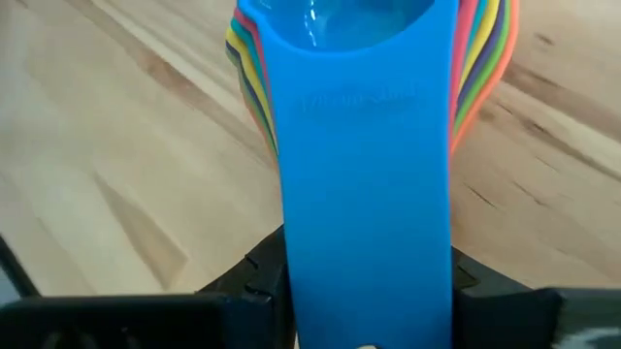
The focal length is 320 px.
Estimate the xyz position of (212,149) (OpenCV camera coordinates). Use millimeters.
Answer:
(-65, -16, 196)

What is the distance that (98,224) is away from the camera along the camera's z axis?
0.24 meters

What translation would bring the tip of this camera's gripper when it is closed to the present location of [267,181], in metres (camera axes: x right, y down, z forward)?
(-0.039, -0.015, 0.071)

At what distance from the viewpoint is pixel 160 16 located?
214mm

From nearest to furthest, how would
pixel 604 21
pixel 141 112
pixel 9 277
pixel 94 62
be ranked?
1. pixel 604 21
2. pixel 141 112
3. pixel 94 62
4. pixel 9 277

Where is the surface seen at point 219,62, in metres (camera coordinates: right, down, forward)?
(-0.060, -0.071, 0.194)

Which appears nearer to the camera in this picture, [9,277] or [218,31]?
[218,31]

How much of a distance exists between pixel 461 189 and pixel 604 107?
2.41 inches

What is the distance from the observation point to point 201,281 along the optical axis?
0.652 feet

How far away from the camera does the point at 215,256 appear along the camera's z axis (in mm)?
194

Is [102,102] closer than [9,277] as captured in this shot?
Yes

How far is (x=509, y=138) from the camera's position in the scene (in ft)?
0.44

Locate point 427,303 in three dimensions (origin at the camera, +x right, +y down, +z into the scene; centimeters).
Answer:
(2.2, 2.5, 6.1)

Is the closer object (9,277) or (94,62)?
(94,62)

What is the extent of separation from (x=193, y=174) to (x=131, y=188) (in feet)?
0.19

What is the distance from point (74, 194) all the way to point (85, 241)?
0.04m

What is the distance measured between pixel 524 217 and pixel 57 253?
33.0 centimetres

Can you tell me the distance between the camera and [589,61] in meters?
0.12

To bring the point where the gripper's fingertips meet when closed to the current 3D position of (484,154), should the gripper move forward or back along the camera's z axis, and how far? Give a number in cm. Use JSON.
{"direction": "forward", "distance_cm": 2.9}

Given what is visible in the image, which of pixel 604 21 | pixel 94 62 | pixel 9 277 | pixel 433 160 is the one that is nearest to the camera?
pixel 433 160

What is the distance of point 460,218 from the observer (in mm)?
142

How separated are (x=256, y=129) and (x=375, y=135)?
0.14 metres

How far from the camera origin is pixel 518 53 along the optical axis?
0.437 feet

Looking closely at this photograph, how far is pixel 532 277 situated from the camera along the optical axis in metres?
0.13

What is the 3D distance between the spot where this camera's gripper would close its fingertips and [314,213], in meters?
0.05

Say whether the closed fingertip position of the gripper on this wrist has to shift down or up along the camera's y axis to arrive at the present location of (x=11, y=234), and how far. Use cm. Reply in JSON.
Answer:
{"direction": "down", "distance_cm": 3.5}

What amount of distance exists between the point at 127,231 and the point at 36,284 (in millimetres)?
125
